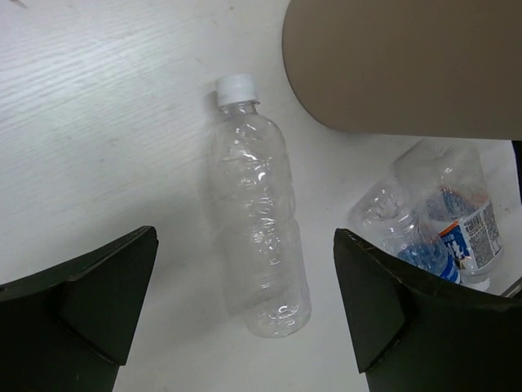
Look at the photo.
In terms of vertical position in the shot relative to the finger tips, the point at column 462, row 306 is further down.
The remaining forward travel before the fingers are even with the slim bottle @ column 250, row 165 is 8.7 cm.
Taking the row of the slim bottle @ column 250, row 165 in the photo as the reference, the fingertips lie below it.
